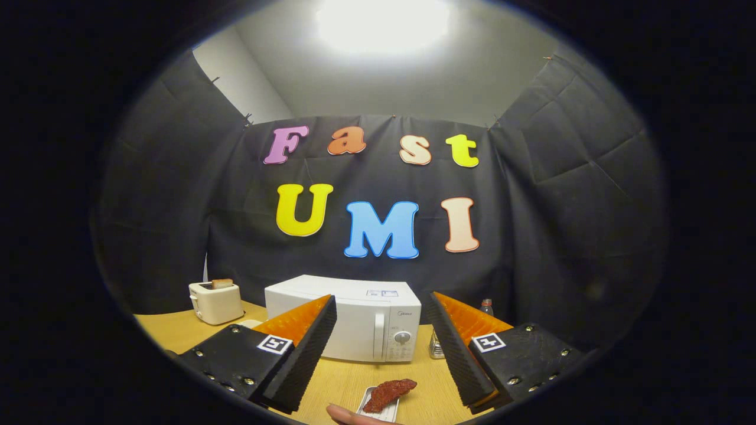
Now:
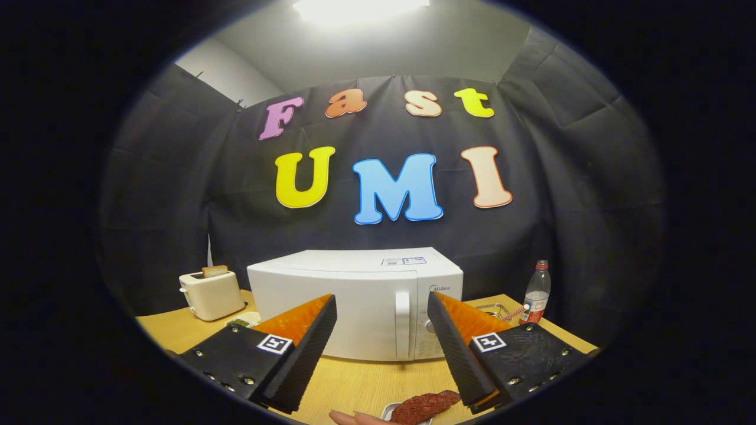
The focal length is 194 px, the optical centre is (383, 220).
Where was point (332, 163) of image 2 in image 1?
[329, 200]
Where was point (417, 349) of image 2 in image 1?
[388, 354]
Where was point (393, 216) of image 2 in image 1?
[377, 253]
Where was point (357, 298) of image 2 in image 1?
[349, 317]
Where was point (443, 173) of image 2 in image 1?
[423, 220]
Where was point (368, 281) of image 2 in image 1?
[358, 307]
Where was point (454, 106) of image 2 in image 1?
[443, 154]
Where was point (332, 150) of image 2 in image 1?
[330, 188]
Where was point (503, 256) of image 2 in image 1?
[464, 291]
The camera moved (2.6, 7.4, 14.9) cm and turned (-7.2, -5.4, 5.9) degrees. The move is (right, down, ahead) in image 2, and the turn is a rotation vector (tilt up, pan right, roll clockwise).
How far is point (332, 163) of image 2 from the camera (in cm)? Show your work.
In image 1: (329, 200)
Lens distortion: too large to triangulate
Estimated depth ≈ 78.5 cm
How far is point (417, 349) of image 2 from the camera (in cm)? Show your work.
In image 1: (388, 354)
Lens distortion: too large to triangulate
Estimated depth ≈ 27.2 cm
